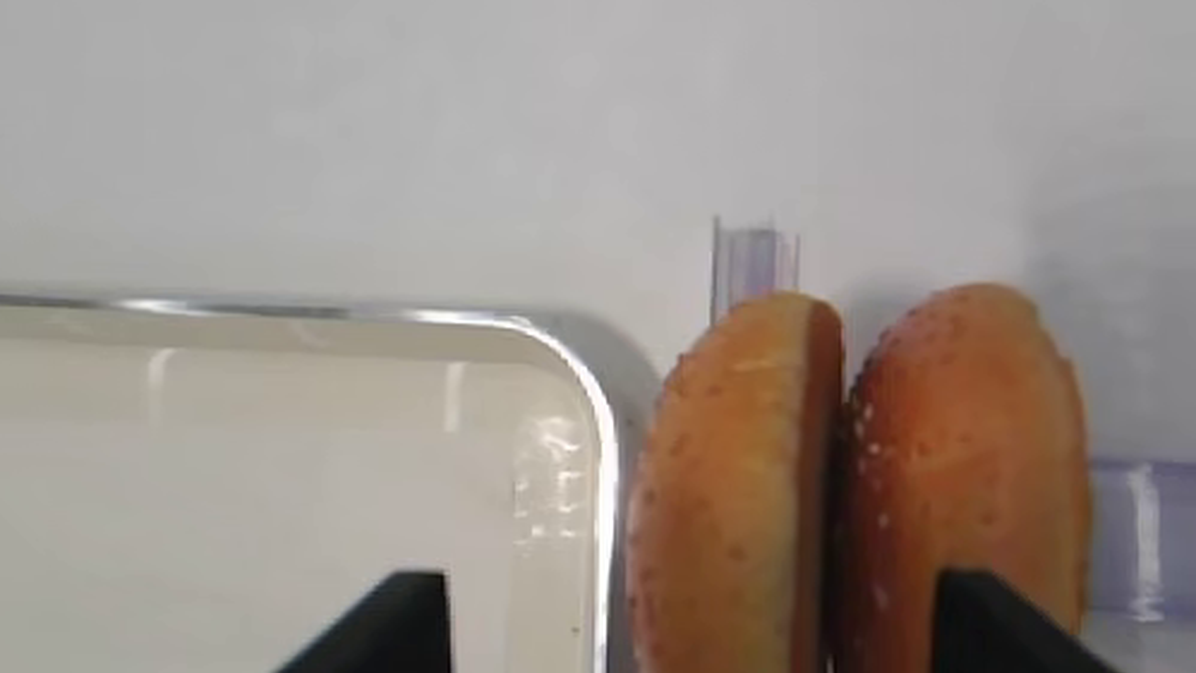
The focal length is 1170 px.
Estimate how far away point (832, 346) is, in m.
0.20
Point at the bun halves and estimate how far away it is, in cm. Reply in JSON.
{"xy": [866, 566], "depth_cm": 18.1}
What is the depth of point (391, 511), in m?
0.28
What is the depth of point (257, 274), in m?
0.29
